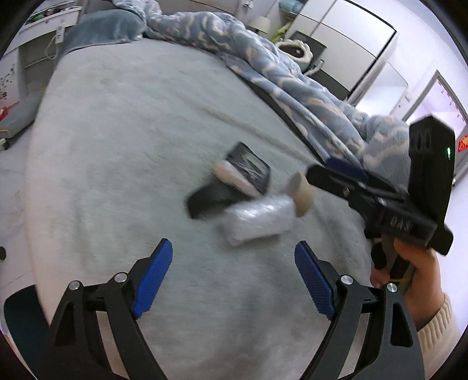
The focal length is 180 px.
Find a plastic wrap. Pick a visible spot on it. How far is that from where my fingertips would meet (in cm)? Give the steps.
Where the fingertips would meet: at (232, 240), depth: about 13.1 cm
Plastic wrap: at (268, 215), depth: about 14.8 cm
Ahead = object depth - fingertip depth = 14.8 - 13.1 = 1.7 cm
Right of the fingertips: about 3.1 cm
Down from the fingertips: about -1.6 cm
Total distance = sqrt(ahead^2 + right^2 + down^2) = sqrt(1.7^2 + 3.1^2 + (-1.6)^2) = 3.9 cm
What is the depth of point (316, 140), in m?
0.340
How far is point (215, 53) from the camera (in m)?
0.638
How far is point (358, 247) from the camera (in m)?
0.222
